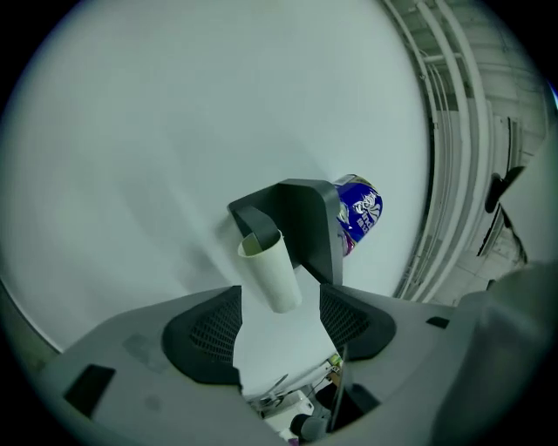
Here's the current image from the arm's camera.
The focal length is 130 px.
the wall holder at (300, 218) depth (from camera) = 177 millimetres
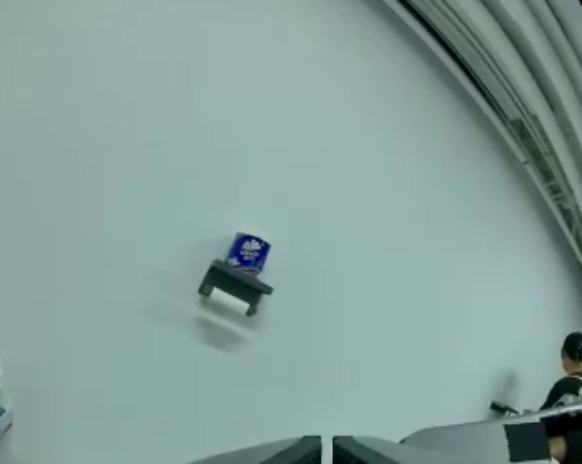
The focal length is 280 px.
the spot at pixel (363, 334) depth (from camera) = 941 millimetres
